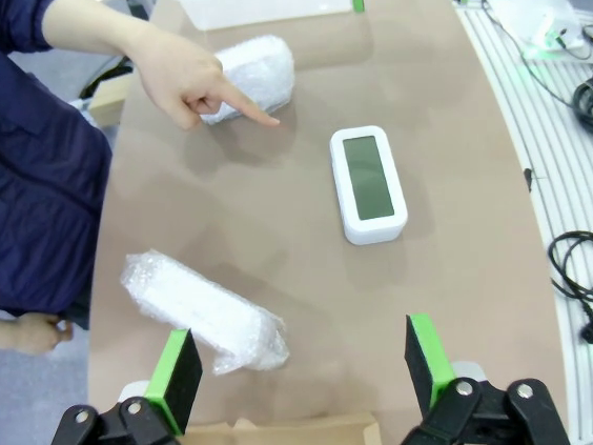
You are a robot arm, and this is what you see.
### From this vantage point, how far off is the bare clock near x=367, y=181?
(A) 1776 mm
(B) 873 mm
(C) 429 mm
C

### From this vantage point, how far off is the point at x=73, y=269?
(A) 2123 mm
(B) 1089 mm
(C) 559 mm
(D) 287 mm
C

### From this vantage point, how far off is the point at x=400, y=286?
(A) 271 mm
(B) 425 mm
B

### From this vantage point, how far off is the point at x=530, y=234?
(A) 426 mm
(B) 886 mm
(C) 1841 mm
A

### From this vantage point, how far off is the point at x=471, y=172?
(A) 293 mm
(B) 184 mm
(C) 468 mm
C

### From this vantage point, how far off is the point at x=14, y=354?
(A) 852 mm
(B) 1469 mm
B

